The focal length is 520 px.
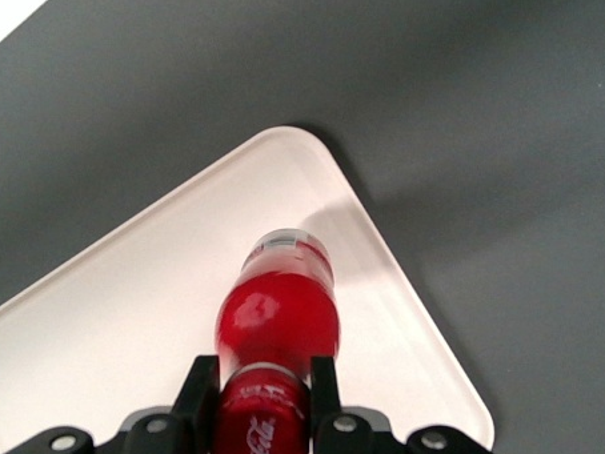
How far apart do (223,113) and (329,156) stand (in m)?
0.076

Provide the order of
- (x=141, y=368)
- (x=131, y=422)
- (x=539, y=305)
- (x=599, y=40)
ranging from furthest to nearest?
(x=141, y=368) > (x=539, y=305) > (x=599, y=40) > (x=131, y=422)

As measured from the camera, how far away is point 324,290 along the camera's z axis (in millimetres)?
197

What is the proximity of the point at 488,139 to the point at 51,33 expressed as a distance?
0.300 metres

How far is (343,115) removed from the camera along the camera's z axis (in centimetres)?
32.6

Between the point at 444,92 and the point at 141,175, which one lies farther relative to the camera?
the point at 141,175

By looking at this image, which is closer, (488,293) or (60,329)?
(488,293)

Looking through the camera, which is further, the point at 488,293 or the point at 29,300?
the point at 29,300

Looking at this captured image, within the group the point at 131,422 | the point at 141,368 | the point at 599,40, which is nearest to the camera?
the point at 131,422

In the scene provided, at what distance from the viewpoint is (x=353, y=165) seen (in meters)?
0.331

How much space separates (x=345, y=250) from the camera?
33.8 centimetres

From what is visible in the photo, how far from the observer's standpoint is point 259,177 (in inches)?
13.32

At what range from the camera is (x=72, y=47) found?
0.343 m

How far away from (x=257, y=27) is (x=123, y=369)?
0.258 meters

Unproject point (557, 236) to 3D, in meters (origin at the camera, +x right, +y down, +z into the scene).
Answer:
(0.158, 0.006, 0.321)

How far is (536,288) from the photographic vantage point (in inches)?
12.91

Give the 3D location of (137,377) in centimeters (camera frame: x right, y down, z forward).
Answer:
(-11.9, 10.9, 37.2)

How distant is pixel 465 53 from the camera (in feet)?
1.021

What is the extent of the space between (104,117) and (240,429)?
28.2cm

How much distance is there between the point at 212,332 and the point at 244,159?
4.83 inches

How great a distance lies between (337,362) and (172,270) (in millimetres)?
129

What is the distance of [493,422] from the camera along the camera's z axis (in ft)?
1.132

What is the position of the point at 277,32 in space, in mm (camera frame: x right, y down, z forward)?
(-16, -125, 323)
